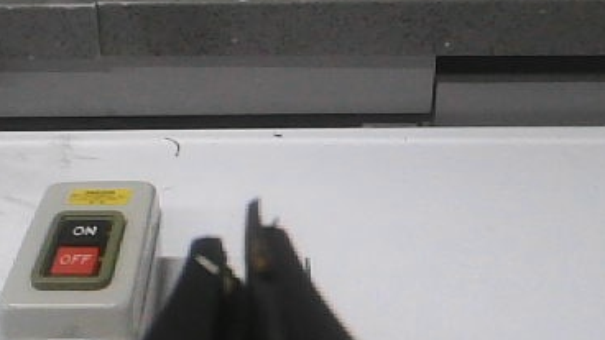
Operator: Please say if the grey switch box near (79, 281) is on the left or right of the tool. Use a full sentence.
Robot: From the hand's current position, the grey switch box near (79, 281) is to the left.
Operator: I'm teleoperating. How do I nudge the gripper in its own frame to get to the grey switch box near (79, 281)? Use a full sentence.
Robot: The fingertips will meet the grey switch box near (79, 281) after a gripper-frame move of 64 mm to the left, 122 mm down and 178 mm forward.
